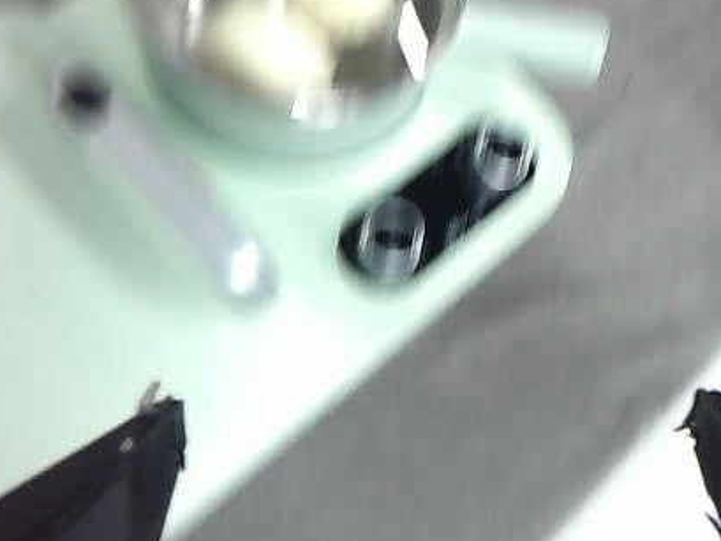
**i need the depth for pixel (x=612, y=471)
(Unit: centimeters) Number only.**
46.7

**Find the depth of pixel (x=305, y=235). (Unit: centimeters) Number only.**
41.7

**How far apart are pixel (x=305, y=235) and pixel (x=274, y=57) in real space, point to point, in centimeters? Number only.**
9.7

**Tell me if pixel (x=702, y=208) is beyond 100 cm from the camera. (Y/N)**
N

